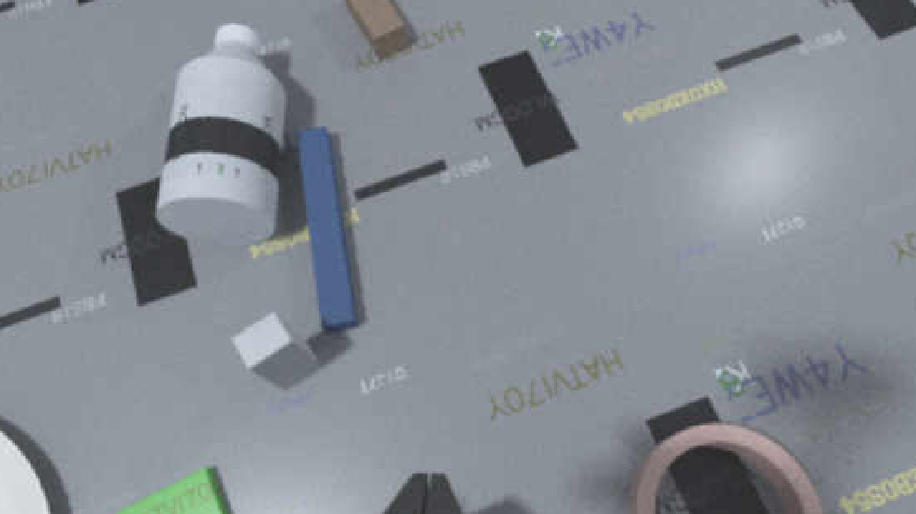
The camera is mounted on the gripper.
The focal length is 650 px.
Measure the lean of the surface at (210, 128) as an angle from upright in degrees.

82 deg.

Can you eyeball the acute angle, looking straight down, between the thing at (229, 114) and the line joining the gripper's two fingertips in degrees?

88 deg.

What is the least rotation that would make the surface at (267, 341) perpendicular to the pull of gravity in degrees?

0 deg.

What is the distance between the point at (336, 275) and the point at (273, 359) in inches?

3.0 inches.

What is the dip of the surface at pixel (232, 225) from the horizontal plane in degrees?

90 deg.

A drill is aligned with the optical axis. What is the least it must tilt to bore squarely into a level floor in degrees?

22 deg.

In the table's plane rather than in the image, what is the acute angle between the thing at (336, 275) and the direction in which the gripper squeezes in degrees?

78 deg.

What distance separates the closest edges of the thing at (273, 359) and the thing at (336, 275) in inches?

0.5 inches.

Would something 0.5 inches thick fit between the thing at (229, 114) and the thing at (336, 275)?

Nope.

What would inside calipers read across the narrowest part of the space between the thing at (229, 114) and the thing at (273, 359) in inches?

2.7 inches.

